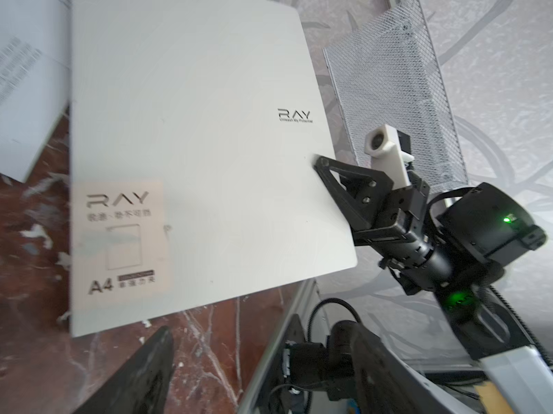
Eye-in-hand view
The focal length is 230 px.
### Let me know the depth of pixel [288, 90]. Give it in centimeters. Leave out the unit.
25.3

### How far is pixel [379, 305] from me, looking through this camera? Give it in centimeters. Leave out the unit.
66.1

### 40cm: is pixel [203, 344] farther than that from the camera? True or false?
False

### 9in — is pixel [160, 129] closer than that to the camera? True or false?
True

